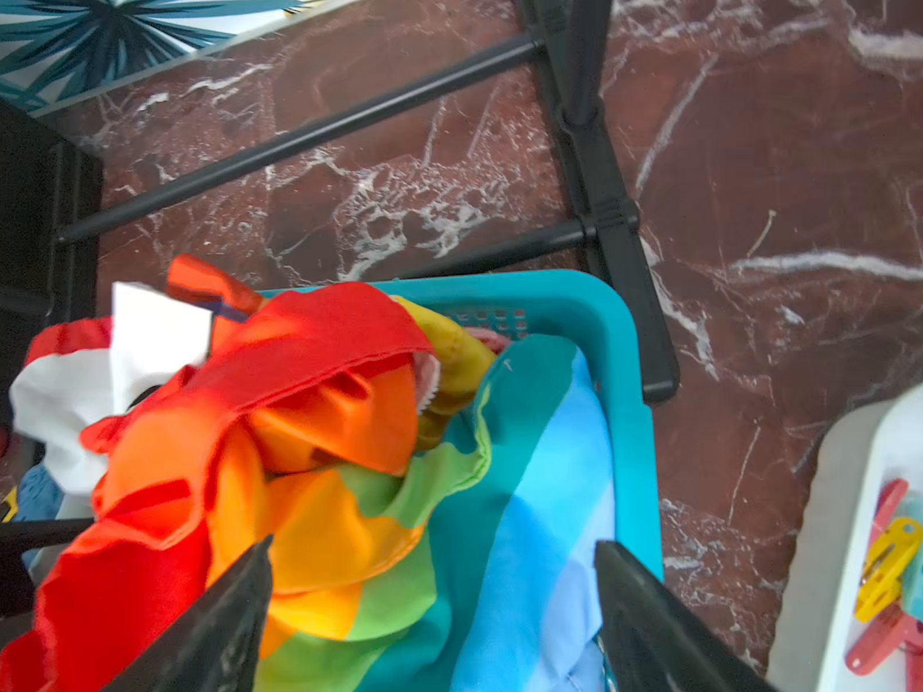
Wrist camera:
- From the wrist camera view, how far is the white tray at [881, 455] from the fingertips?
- 8.8 in
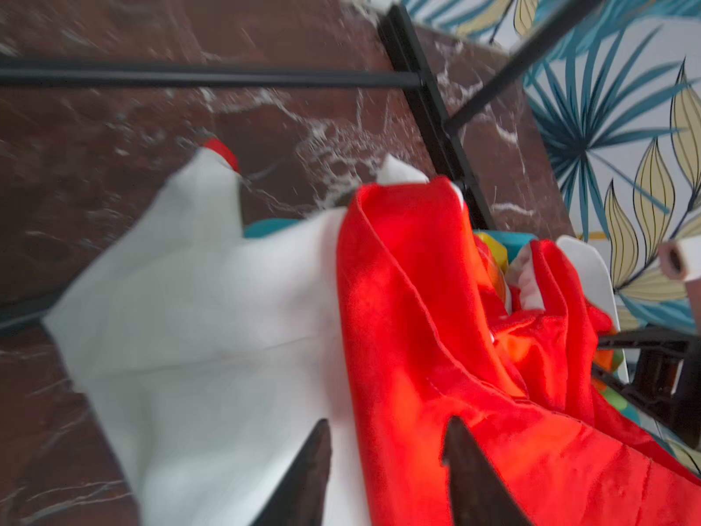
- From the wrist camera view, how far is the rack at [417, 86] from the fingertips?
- 17.5 in
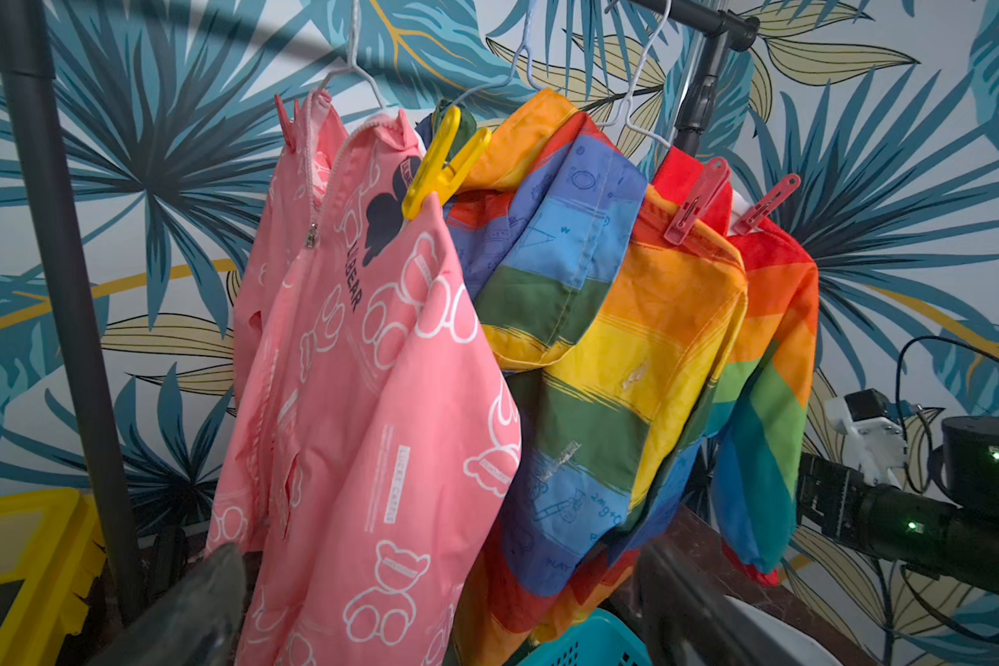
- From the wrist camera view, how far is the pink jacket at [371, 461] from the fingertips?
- 4.4 in
